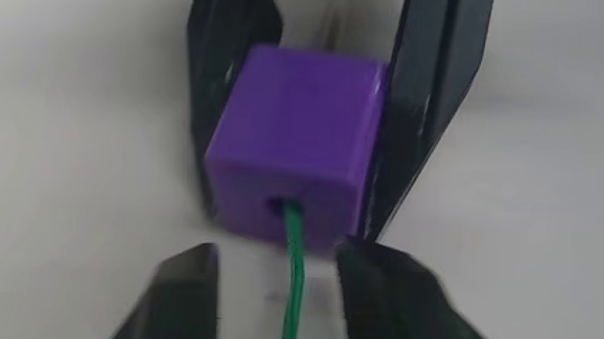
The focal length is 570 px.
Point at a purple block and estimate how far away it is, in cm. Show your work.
Location: (292, 138)
Edges: (217, 129), (368, 160)
Size in the image = √((368 - 217)² + (160 - 129)²) = 154 px
Physical size ≈ 2.9 cm
Depth = focal length · physical size / size in the image = 570 · 2.9 / 154 = 10.7 cm
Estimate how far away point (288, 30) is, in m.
0.160
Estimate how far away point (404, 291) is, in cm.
7.4
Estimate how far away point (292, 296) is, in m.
0.108
